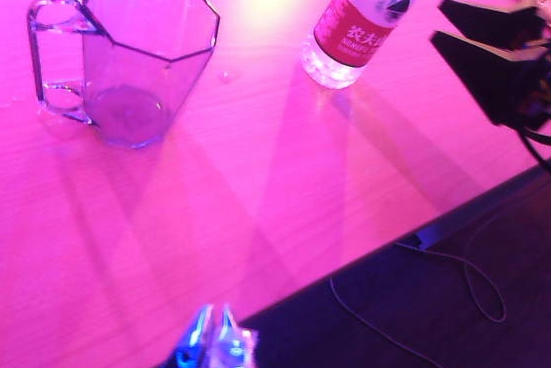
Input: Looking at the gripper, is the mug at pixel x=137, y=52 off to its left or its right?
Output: Left.
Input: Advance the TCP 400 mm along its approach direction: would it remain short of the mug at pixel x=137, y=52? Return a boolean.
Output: False
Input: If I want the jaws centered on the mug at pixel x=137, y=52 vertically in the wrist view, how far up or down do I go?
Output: Up: 3 mm.
